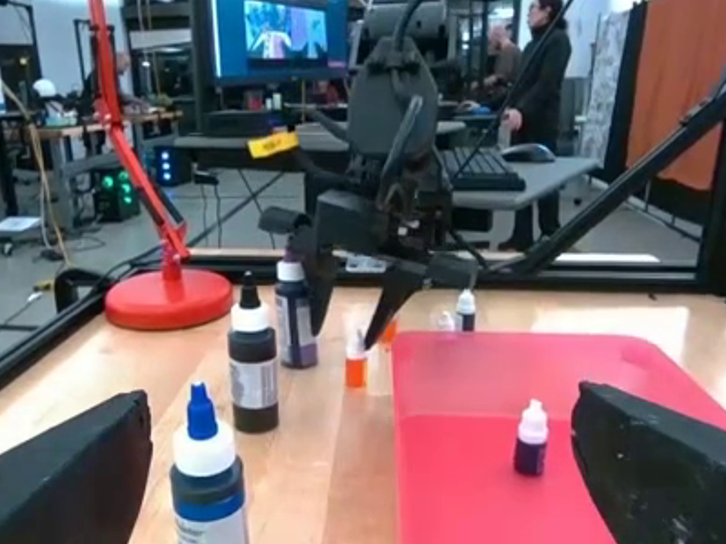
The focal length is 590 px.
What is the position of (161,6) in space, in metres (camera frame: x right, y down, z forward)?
(-1.479, -1.940, 4.240)

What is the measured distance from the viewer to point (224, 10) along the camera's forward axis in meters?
1.18

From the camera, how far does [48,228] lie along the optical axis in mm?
3480

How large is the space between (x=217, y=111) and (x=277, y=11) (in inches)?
10.97

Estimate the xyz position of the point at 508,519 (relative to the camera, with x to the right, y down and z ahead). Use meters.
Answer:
(0.087, 0.150, 0.359)

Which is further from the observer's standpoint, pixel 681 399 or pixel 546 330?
pixel 546 330

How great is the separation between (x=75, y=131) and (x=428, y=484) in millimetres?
3594

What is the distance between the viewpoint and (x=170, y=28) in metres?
4.27

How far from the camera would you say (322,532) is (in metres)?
0.34

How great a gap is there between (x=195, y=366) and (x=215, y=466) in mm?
297

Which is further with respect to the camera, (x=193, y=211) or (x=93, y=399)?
(x=193, y=211)

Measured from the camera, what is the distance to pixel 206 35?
1.17 metres

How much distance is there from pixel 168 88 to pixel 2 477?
15.524 feet

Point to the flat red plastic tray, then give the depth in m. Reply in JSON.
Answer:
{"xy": [515, 510], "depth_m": 0.367}

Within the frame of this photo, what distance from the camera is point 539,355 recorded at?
0.57 meters

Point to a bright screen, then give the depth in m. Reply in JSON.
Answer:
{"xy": [288, 19], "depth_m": 1.391}

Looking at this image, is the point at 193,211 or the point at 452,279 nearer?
the point at 452,279

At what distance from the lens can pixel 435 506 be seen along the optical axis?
36.7 centimetres

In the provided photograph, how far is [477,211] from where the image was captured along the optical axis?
40.86 inches
